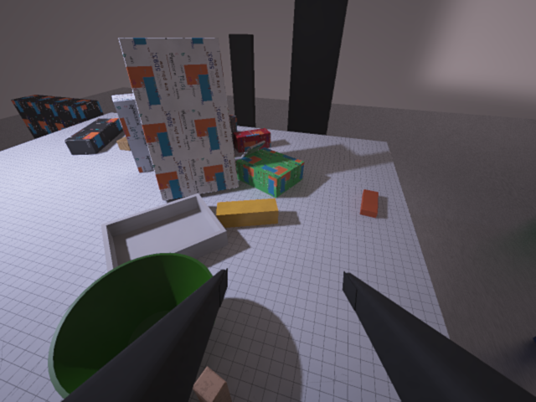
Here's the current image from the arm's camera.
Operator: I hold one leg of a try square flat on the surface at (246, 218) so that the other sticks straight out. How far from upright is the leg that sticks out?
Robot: 90°
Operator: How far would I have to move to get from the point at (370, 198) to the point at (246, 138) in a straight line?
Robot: 11.5 in
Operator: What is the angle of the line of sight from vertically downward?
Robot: 53°
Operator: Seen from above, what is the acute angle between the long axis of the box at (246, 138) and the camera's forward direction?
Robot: 67°
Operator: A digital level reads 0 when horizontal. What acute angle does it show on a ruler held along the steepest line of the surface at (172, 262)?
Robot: 61°
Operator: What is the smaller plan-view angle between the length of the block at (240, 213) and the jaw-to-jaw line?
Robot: 9°
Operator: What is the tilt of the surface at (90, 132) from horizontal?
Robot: 1°
